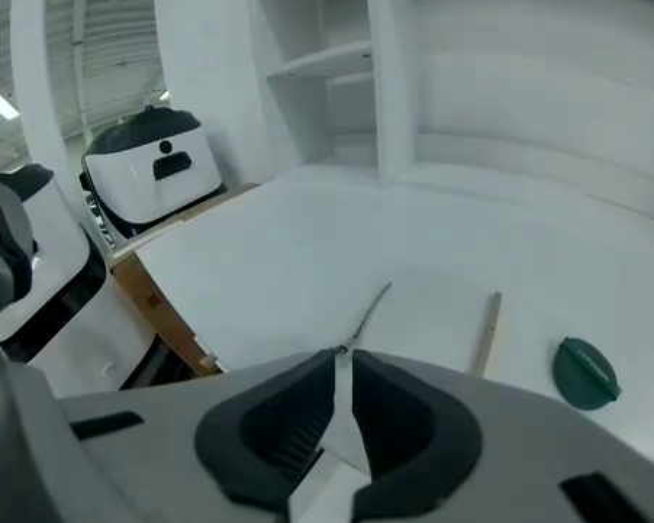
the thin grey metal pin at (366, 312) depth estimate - 17.3 centimetres
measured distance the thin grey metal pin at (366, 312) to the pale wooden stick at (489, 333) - 9.6 centimetres
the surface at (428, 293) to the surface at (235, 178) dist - 116.3 centimetres
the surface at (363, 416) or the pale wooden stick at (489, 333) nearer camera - The surface at (363, 416)
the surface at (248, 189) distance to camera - 85.3 centimetres
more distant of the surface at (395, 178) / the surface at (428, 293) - The surface at (395, 178)
